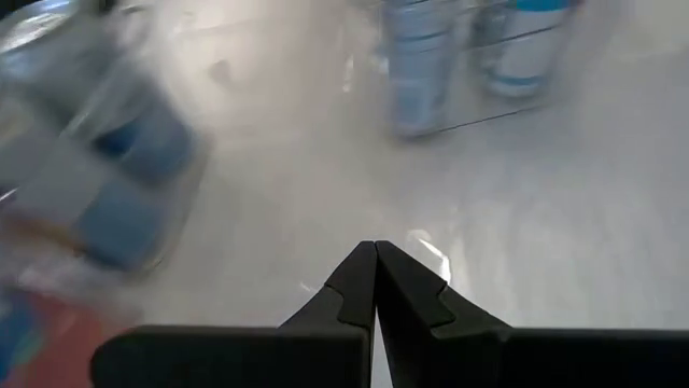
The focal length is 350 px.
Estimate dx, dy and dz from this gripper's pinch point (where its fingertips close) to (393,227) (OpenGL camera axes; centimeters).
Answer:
(1.9, 0.0, -11.4)

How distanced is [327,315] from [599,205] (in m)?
0.209

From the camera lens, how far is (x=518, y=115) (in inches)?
9.87

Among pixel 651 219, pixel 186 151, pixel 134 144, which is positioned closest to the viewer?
pixel 651 219

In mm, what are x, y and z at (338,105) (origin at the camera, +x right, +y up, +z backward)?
(-7, 78, -294)

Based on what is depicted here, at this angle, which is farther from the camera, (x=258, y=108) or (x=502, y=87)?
(x=258, y=108)

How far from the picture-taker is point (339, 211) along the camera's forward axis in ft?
0.782

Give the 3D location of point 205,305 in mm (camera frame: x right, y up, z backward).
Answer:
(-91, -69, -222)

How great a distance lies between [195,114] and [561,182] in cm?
30.6

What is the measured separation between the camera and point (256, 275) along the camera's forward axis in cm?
22.6

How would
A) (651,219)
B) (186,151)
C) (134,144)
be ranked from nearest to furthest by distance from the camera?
(651,219), (134,144), (186,151)

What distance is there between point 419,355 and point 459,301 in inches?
0.50

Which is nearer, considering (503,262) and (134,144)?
(503,262)

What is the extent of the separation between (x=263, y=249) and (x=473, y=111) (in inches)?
7.20

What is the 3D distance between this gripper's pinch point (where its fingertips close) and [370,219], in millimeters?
121

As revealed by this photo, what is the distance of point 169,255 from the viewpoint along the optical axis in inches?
9.77

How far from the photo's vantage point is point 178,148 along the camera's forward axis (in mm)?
277

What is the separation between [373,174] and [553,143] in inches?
4.85

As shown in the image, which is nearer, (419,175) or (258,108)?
(419,175)

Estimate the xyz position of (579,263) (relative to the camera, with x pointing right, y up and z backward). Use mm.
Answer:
(127, -36, -189)

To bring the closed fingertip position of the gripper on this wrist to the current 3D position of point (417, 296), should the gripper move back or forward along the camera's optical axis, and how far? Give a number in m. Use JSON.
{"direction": "back", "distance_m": 0.041}

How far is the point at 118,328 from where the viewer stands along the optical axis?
22.3cm

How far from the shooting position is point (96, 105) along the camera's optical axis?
0.701ft

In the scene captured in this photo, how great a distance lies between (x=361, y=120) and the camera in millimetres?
280

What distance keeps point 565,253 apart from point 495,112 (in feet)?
0.375

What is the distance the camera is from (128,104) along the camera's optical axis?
8.90 inches

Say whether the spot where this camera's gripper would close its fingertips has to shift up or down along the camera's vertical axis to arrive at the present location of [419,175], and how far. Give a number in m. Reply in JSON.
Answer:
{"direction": "up", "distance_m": 0.035}
